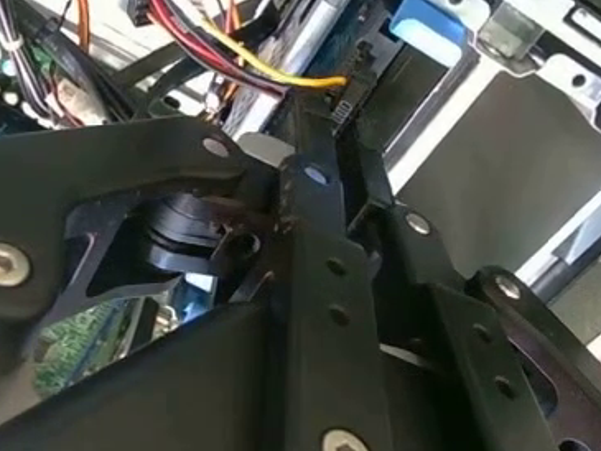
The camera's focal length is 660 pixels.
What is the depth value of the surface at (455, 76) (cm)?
approximately 15.6 cm
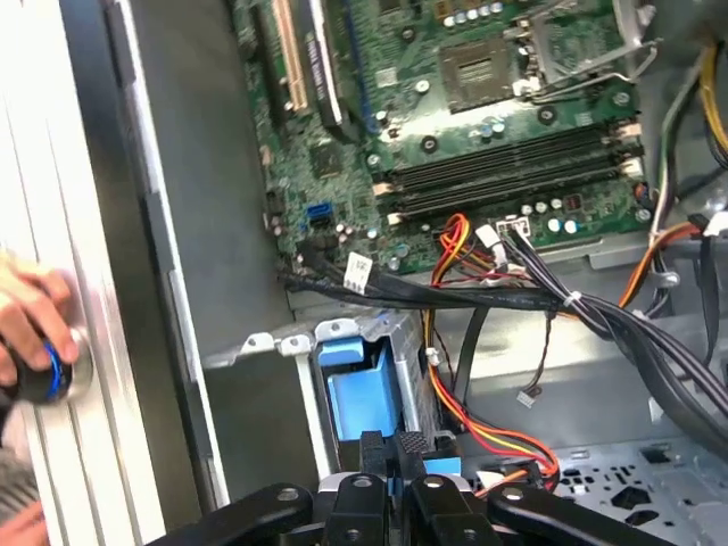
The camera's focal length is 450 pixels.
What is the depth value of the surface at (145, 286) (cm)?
approximately 17.4 cm
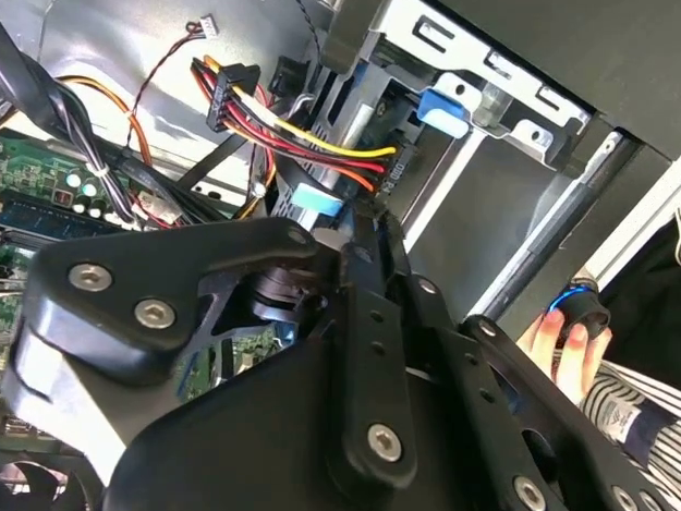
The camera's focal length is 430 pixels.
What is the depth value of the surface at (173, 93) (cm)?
approximately 26.4 cm
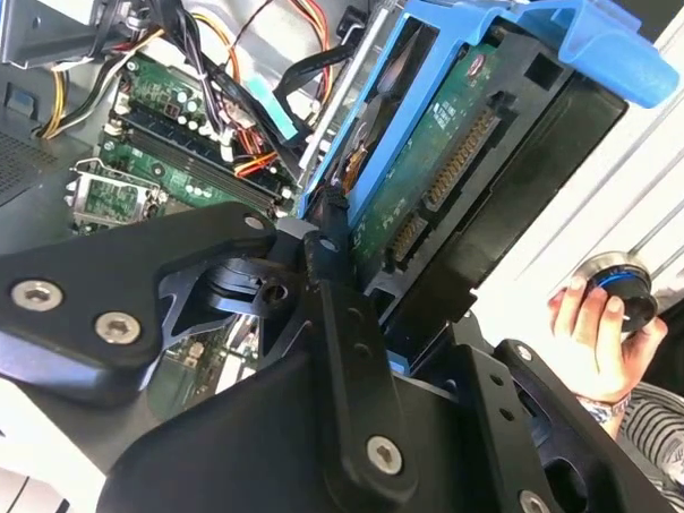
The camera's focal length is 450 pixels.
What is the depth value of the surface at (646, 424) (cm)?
approximately 68.0 cm
